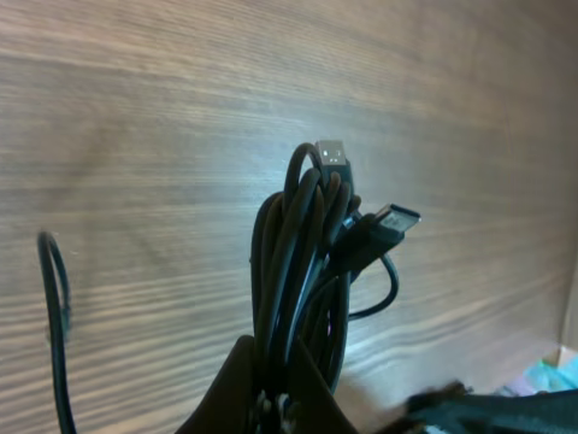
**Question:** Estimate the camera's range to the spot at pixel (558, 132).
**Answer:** 60.0 centimetres.

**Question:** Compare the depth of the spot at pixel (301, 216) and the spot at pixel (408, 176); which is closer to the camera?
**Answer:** The spot at pixel (301, 216).

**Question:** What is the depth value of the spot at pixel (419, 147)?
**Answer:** 39.5 centimetres.

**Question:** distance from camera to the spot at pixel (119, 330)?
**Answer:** 23.8 centimetres.

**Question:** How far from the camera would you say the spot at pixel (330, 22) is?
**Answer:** 29.9 centimetres.

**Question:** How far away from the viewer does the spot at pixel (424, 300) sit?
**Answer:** 45.0 centimetres.

